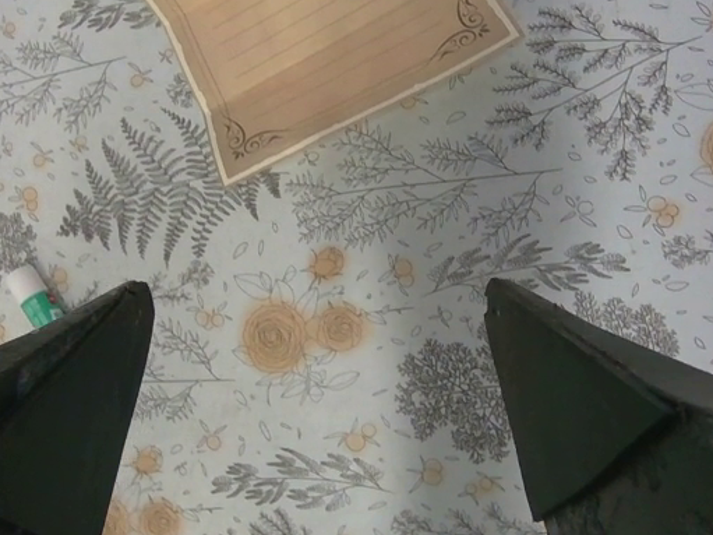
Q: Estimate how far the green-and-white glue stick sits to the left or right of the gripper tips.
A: left: 190 mm
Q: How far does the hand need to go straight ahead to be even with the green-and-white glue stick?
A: 136 mm
